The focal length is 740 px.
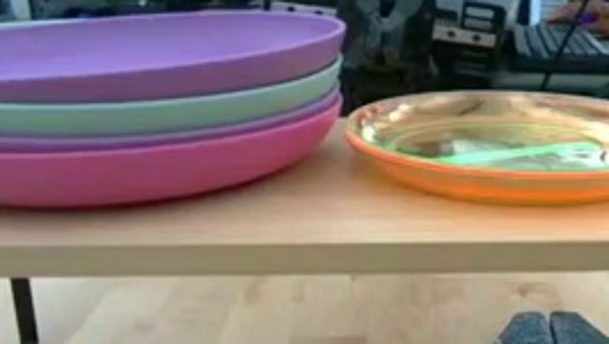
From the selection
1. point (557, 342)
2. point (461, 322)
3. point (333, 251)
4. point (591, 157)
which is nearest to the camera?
point (557, 342)

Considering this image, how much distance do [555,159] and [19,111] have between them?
22.4cm

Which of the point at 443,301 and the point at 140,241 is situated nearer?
the point at 140,241

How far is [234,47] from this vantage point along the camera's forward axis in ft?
1.35

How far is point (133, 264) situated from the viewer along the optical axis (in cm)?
26.4

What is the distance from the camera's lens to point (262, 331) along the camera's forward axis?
1.685ft

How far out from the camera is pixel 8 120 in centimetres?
26.5

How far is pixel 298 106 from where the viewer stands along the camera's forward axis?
309 mm

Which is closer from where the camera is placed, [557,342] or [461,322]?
[557,342]

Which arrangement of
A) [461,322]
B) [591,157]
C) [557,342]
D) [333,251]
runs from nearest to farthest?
[557,342] < [333,251] < [591,157] < [461,322]

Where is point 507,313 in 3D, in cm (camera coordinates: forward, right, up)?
(51.0, 14.4, -10.1)

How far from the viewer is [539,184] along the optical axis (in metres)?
0.27

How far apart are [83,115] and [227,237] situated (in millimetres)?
60

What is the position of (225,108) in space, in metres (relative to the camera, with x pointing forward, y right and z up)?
(0.283, -0.026, 0.022)

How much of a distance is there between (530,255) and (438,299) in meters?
0.30

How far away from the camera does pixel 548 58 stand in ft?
3.56

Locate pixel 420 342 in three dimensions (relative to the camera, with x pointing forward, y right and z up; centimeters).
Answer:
(47.7, 7.5, -11.2)

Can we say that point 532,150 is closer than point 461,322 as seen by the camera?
Yes

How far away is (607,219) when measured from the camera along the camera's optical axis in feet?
0.87

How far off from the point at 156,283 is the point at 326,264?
0.37m

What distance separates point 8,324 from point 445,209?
37.6 centimetres

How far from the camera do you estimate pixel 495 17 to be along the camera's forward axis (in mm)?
569
